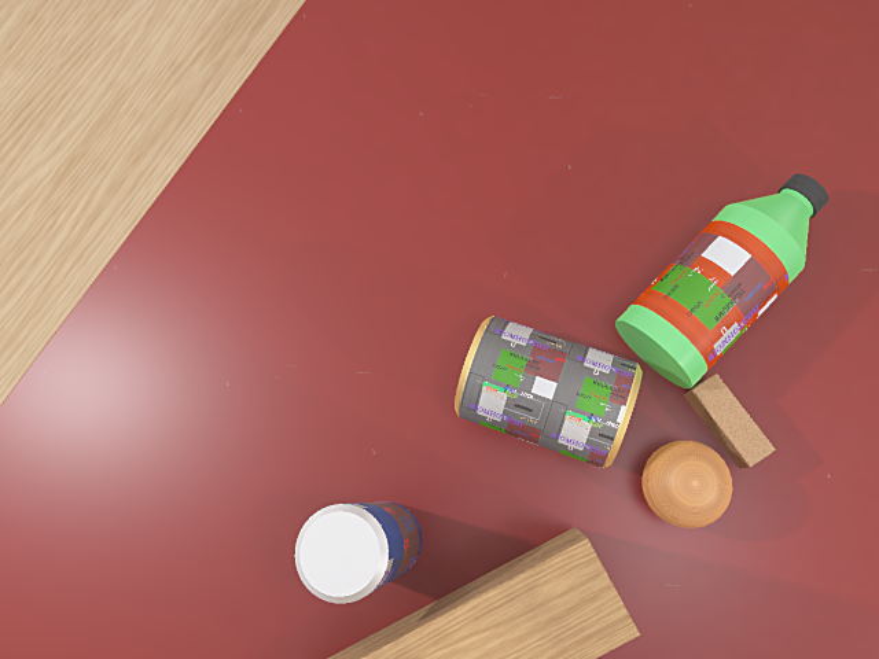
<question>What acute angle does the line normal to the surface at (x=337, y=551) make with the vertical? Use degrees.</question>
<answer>about 0°</answer>
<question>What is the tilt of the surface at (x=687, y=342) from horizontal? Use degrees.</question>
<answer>about 20°</answer>
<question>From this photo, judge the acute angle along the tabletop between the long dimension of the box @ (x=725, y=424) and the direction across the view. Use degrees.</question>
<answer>about 57°</answer>
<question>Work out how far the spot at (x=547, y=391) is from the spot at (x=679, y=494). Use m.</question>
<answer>about 0.104 meters</answer>
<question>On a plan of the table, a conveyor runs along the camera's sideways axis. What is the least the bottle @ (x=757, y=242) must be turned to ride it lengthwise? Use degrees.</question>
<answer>about 45°</answer>
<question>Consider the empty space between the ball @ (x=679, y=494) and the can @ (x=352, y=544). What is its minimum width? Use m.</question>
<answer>about 0.155 meters</answer>
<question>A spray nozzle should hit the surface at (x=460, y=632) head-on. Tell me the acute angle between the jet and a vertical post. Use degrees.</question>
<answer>about 0°</answer>
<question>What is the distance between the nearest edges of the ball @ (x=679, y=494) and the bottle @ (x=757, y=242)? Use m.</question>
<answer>about 0.035 meters</answer>
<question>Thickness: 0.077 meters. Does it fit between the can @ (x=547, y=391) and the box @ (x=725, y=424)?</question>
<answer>no</answer>
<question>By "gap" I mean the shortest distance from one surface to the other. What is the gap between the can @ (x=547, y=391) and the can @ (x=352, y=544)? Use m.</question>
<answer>about 0.074 meters</answer>
